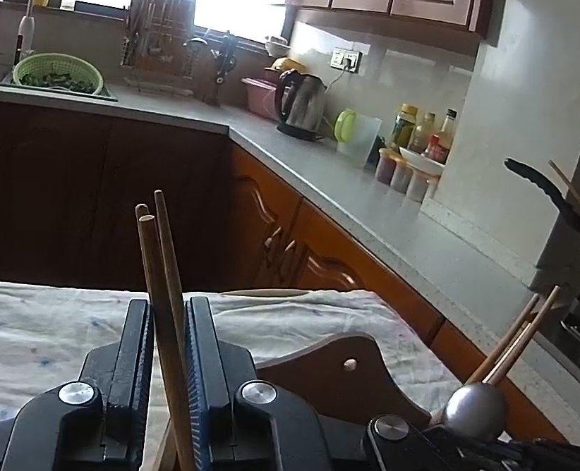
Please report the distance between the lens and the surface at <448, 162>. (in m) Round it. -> Approximately 1.02m.
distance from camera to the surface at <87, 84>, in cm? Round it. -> Approximately 126cm.
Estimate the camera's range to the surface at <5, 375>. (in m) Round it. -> Approximately 0.29m.
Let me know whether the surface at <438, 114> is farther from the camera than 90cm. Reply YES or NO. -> YES.
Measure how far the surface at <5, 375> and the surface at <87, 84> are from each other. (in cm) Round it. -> Approximately 123cm.
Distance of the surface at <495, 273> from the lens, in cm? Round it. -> Approximately 82cm.
